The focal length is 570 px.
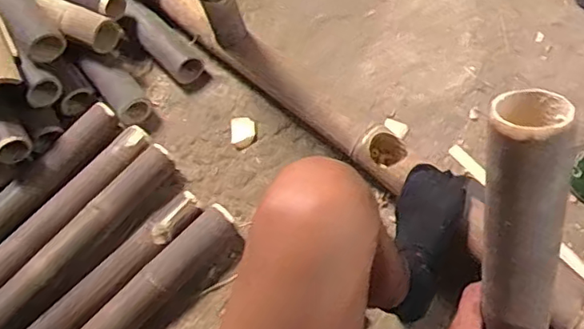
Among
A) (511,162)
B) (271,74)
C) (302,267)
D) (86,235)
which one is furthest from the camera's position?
(271,74)

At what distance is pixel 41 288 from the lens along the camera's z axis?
88.7 centimetres

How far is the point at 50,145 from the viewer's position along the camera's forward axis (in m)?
1.015

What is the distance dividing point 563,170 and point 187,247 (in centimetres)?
63.2

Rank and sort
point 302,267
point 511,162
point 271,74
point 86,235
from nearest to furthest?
point 511,162, point 302,267, point 86,235, point 271,74

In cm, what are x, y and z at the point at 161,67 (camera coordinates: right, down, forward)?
(-25.8, -19.4, 114.2)

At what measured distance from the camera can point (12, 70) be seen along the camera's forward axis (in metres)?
0.956

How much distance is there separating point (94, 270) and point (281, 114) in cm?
41.7

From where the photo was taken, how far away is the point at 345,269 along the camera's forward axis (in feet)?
1.509

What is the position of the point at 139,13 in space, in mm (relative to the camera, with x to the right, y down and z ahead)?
(-305, -306, 1153)

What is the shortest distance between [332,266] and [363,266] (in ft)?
0.105

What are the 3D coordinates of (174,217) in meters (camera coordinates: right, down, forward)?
(-0.184, 0.082, 0.928)

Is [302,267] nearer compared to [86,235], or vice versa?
[302,267]

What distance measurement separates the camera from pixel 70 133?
103.1cm

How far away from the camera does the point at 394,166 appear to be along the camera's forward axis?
0.914 metres

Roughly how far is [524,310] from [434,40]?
0.749 meters

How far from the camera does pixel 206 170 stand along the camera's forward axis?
3.366 ft

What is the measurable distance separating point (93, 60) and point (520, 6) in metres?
0.864

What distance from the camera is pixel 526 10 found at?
113.2cm

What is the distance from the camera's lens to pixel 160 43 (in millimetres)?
1156

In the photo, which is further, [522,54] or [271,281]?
[522,54]

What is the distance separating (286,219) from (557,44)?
2.867 ft

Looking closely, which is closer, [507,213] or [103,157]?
[507,213]
